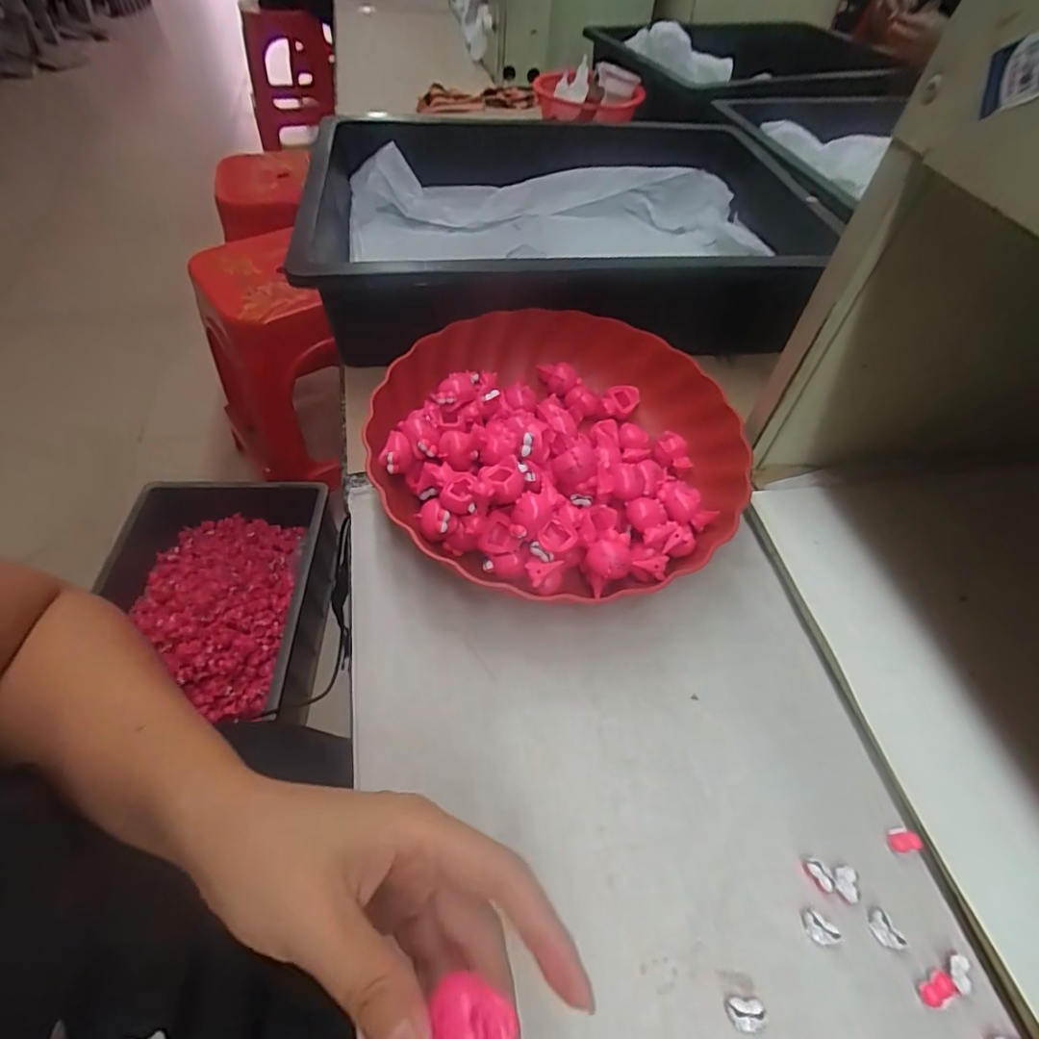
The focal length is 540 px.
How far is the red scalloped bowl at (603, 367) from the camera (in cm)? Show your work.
Edges: (366, 457), (752, 457)
True size ~ 26.2 cm
Size in pixels = 752 - 366 = 386 px
Depth = focal length * true size / size in pixels = 540 * 26.2 / 386 = 36.7 cm
